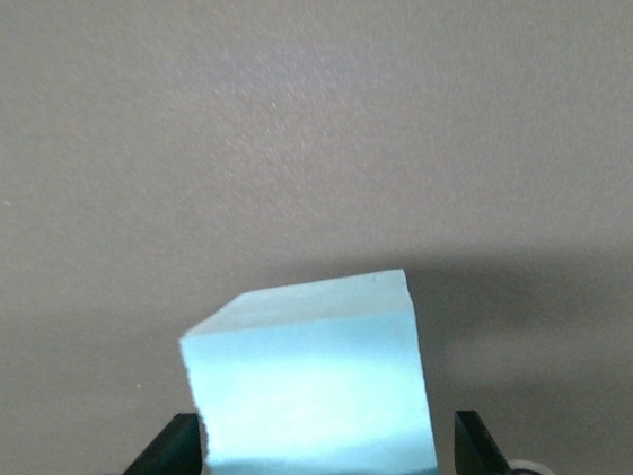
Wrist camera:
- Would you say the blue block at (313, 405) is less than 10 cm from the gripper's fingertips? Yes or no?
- Yes.
